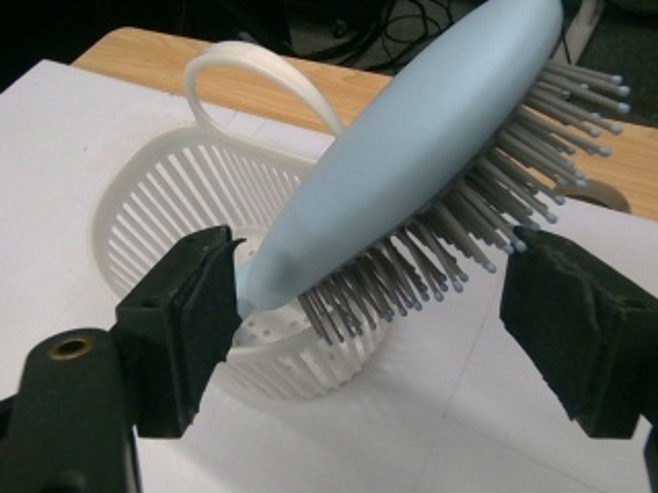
What's the camera's distance to the point at (128, 64)? Round it. 19 inches
Let me check the distance from the point at (422, 204) to the point at (439, 85). Round it. 1 inch
Could you tell me how far apart the point at (21, 465) and the point at (387, 405) really are? Round it. 8 inches
How much is the distance from the point at (315, 99) to the point at (578, 233)? Round it. 7 inches
How far off is the point at (21, 465) from whoever took this picture? Round it. 2 inches
